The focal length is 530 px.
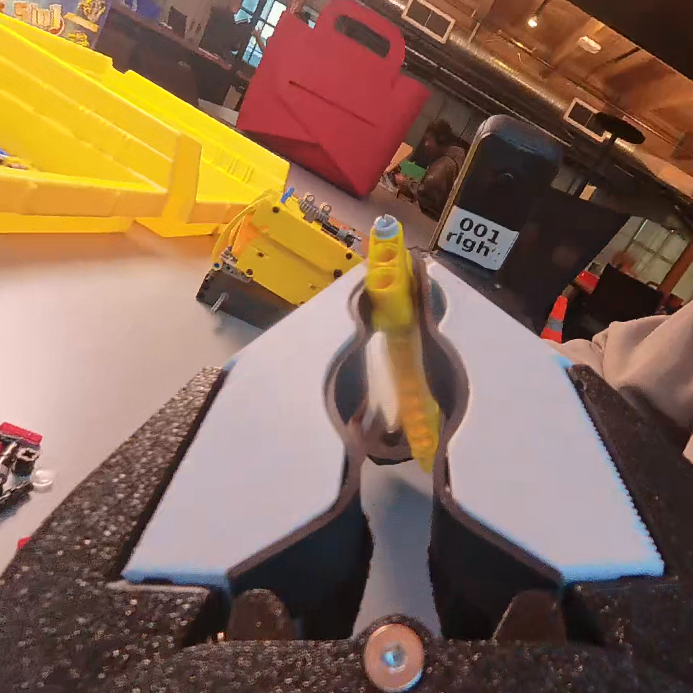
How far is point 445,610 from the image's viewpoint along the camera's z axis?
0.827 feet

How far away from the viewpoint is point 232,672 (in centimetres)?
5.4

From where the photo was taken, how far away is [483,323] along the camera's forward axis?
0.10 m

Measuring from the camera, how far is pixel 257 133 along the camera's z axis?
1105 mm

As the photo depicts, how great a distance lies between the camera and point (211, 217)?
0.55 m

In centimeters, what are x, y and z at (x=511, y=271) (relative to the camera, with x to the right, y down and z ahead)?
(43.5, -19.6, 130.6)

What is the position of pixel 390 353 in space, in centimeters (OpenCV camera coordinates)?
(1.2, 0.1, 13.0)

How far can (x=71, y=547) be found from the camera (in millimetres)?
72

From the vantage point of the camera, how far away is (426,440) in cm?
14.9

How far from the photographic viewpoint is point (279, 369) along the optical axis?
0.321 ft

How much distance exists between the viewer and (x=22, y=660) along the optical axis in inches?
2.42

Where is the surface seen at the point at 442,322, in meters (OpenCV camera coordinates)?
(0.021, -0.005, 0.106)
